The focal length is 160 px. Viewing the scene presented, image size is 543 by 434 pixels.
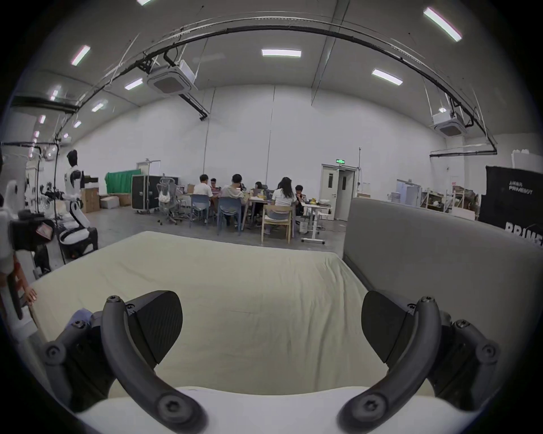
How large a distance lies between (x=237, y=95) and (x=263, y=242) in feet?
20.09

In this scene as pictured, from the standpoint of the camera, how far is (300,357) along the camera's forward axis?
392 mm

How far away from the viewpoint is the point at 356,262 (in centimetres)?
100.5

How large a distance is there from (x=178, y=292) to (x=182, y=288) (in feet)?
0.12

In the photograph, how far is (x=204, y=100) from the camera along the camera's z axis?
212.44 inches

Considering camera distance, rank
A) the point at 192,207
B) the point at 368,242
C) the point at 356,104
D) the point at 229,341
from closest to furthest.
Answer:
the point at 229,341, the point at 368,242, the point at 192,207, the point at 356,104

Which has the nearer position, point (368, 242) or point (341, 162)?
point (368, 242)

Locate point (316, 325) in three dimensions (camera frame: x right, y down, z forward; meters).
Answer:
(0.179, 0.436, 0.538)

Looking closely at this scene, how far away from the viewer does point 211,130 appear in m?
5.65

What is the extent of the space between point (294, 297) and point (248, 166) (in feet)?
18.75

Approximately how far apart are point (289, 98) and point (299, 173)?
3219 millimetres

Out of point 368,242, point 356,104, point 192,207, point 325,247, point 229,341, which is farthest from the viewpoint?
point 356,104

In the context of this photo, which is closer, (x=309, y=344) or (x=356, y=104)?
(x=309, y=344)

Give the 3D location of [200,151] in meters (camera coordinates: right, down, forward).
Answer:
(-2.897, -2.705, 5.809)

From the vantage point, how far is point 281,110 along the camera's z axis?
5419 millimetres

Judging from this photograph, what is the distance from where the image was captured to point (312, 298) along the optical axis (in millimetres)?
722

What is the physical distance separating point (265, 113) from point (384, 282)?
21.582ft

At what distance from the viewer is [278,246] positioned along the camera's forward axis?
113.91 inches

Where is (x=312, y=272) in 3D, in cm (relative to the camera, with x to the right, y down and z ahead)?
(26.5, 36.0, 99.0)

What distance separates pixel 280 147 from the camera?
5699 mm

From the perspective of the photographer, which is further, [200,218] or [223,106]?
[223,106]

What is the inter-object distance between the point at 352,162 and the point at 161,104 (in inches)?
365.76

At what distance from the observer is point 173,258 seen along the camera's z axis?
3.182 feet
